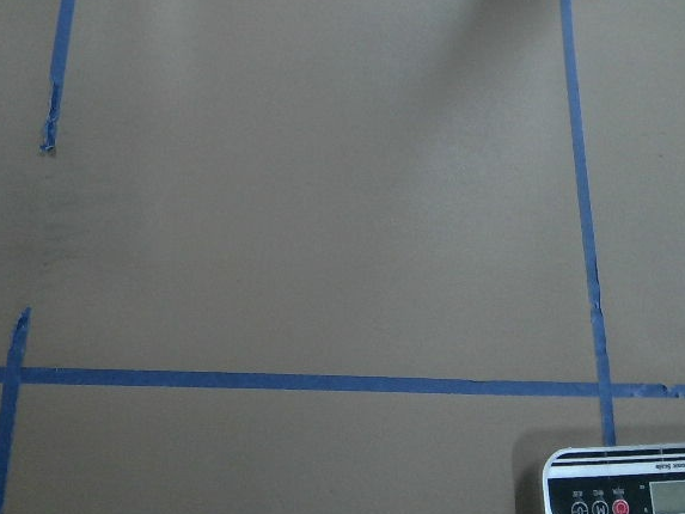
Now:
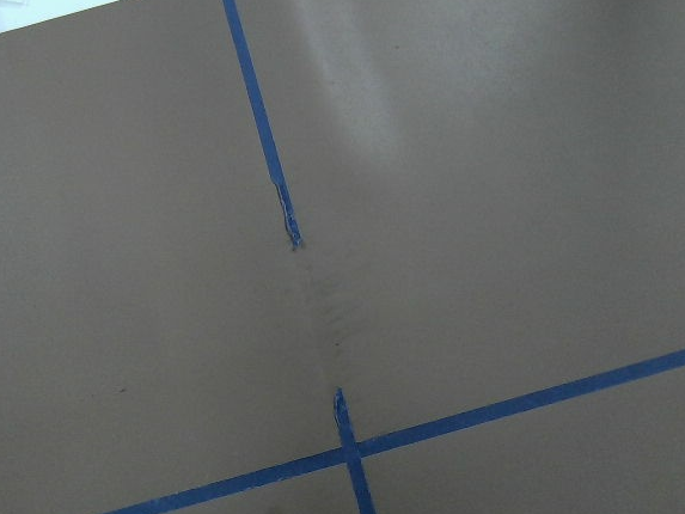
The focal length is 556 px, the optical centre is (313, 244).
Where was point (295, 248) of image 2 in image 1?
[44, 153]
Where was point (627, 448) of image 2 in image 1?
[286, 452]
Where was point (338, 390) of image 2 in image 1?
[27, 309]
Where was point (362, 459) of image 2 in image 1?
[20, 385]
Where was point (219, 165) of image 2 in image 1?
[0, 42]
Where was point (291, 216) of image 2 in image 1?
[53, 120]
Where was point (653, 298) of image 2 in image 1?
[371, 320]
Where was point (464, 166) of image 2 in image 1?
[250, 136]
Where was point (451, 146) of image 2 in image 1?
[246, 112]
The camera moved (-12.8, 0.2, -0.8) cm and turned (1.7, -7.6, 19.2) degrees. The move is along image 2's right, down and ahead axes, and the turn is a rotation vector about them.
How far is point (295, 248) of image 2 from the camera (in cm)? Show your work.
Same point in image 1: (44, 153)
Lens distortion: small
Without the rotation = (44, 153) rotated by (-1.7, 7.6, -19.2) degrees = (118, 250)
Disparity in x = 118 - 295 = -177 px
Pixels from centre = 118 - 313 = -195 px
Depth = (focal length · move right - pixels from centre · move ahead) / disparity = (556 · (-12.8) - (-195) · (-0.8)) / (-177) = (-7116.8 - 156) / (-177) = -7272.8 / (-177) = 41.1 cm
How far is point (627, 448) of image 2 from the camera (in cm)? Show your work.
Same point in image 1: (286, 452)
Lens distortion: small
Without the rotation = (286, 452) rotated by (-1.7, 7.6, -19.2) degrees = (433, 458)
Disparity in x = 433 - 627 = -194 px
Pixels from centre = 433 - 313 = 120 px
Depth = (focal length · move right - pixels from centre · move ahead) / disparity = (556 · (-12.8) - 120 · (-0.8)) / (-194) = (-7116.8 - (-96)) / (-194) = -7020.8 / (-194) = 36.2 cm
